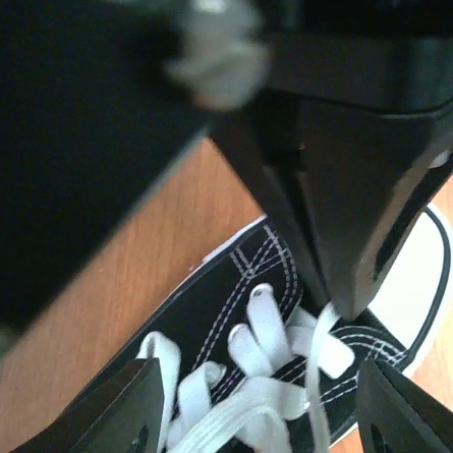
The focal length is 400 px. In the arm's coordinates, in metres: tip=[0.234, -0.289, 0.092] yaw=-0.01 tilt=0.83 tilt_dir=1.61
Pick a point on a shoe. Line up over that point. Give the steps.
Shoe: pixel (258, 372)
Spot straight below the gripper: (265, 390)
Error right in the image ≈ -0.003 m
Error up in the image ≈ 0.006 m
Image right, in the arm's axes = (cos(yaw), sin(yaw)) = (cos(-0.01), sin(-0.01)) = (1.000, -0.010)
Image up, in the arm's axes = (-sin(yaw), cos(yaw)) = (0.010, 1.000)
Move = error right × image right + error up × image up = -0.003 × (1.000, -0.010) + 0.006 × (0.010, 1.000) = (-0.003, 0.006) m
New position = tip + move = (0.234, -0.289) + (-0.003, 0.006) = (0.231, -0.283) m
Distance to move = √((-0.003)² + 0.006²) = 0.007 m
Lined up before the move (within 0.02 m)? 0.007 < 0.02, so yes
